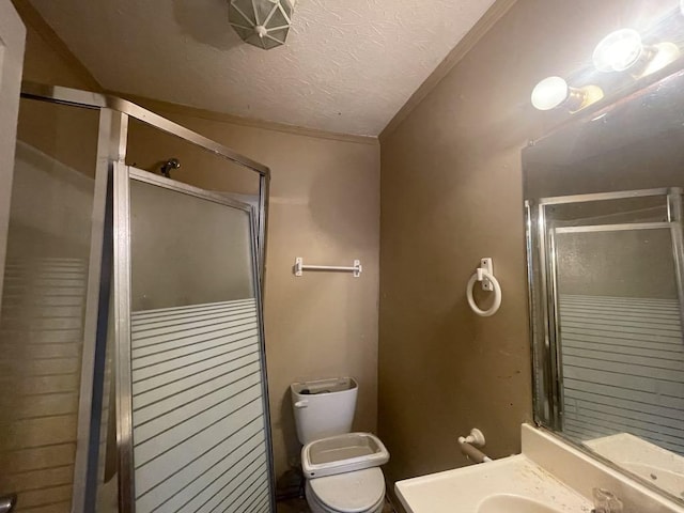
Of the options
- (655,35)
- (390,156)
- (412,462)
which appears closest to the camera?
(655,35)

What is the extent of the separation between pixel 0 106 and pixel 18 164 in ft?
1.16

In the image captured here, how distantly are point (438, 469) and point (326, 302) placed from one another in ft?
3.79

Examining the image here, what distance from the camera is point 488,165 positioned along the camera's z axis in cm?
117

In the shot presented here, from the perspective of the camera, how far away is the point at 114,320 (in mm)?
875

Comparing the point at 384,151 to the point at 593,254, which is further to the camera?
the point at 384,151

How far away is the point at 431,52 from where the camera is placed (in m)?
1.39

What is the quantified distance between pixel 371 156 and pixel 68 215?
1.87 metres

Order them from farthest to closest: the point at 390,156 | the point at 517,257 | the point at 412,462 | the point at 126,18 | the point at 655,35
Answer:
the point at 390,156
the point at 412,462
the point at 126,18
the point at 517,257
the point at 655,35

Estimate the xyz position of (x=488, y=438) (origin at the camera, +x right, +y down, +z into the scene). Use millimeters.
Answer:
(574, 712, 1127)

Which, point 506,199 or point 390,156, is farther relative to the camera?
point 390,156

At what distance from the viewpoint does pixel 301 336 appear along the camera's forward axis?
2045 mm

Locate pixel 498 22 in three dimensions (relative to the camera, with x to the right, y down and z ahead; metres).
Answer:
(0.63, -0.93, 1.15)

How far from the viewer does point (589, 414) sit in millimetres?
844

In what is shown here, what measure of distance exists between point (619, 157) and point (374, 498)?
164 cm

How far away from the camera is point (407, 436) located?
1.73 metres

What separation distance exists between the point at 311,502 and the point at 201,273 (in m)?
1.25

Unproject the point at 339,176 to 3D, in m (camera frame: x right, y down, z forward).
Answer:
(-0.02, -0.61, 2.21)

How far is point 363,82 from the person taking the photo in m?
1.63

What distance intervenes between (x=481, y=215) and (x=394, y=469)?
170 centimetres

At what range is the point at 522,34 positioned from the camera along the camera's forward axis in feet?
3.43

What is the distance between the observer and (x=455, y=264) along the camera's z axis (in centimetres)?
135

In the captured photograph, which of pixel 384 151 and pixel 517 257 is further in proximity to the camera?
pixel 384 151
